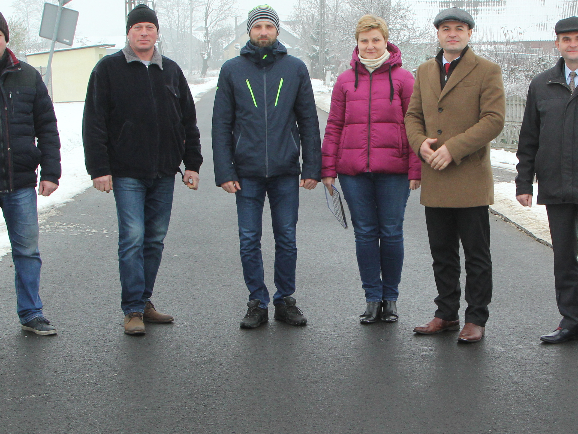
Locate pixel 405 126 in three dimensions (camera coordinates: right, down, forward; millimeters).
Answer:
(738, -577, 5985)

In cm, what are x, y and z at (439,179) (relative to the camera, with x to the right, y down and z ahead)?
(94, -24, 585)

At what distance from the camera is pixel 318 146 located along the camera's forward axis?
6366 millimetres

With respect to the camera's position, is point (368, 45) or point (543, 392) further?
point (368, 45)

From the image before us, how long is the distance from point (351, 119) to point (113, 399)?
242cm

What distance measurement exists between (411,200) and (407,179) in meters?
6.88

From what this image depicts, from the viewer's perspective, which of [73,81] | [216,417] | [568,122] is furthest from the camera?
[73,81]

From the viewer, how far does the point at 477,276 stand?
5.84m

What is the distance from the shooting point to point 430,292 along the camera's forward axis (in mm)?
7144

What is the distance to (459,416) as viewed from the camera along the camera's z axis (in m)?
4.35

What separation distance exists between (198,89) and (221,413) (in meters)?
68.6

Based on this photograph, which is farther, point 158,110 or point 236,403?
point 158,110

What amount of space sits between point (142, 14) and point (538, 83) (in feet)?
8.22

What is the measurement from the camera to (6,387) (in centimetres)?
495

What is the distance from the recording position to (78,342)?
19.1 feet

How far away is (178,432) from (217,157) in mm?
2437

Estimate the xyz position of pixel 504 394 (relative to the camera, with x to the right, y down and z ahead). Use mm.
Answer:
(1073, 884, 4658)

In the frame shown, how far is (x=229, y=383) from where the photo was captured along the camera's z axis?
4931 millimetres

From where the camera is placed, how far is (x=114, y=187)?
20.7 feet

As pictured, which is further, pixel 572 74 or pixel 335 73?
pixel 335 73

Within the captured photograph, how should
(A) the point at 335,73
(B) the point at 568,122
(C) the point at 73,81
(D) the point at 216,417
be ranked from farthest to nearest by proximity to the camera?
1. (A) the point at 335,73
2. (C) the point at 73,81
3. (B) the point at 568,122
4. (D) the point at 216,417

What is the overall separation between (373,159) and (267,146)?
70 cm

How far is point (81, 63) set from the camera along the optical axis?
4846cm
